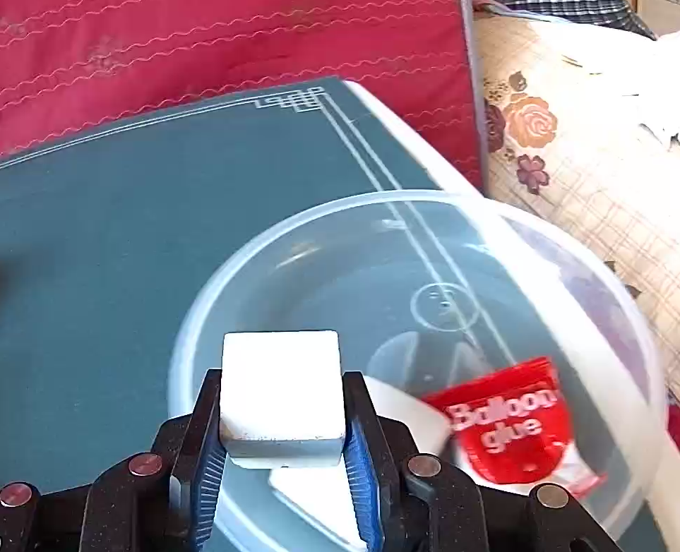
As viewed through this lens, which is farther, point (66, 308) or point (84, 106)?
point (84, 106)

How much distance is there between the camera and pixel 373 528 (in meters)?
0.07

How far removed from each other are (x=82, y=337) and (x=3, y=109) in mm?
542

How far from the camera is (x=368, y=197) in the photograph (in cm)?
25.6

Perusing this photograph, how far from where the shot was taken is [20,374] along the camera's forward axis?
0.20 meters

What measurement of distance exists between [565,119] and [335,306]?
2.649 feet

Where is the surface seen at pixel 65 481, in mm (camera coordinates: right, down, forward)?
(-127, 100, 160)

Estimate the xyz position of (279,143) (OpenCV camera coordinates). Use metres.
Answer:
(-0.055, -0.125, 0.397)

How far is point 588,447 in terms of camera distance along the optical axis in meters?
0.17

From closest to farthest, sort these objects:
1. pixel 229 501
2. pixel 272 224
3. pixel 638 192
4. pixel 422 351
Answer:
pixel 229 501, pixel 422 351, pixel 272 224, pixel 638 192

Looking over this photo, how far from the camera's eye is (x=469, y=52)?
697 mm

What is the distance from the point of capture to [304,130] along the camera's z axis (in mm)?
416

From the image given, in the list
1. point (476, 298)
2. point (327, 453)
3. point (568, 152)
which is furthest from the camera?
point (568, 152)

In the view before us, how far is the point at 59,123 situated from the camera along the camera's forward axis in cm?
53.4

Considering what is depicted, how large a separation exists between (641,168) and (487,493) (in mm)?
882

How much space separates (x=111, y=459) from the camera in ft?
0.56

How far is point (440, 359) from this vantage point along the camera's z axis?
0.692 feet

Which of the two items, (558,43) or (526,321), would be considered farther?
(558,43)

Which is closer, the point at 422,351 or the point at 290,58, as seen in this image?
the point at 422,351

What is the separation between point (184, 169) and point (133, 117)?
193mm

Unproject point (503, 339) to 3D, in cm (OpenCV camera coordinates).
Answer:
(8.8, 3.3, 22.0)

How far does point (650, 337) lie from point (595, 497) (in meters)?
0.08

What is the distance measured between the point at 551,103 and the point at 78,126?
900 millimetres
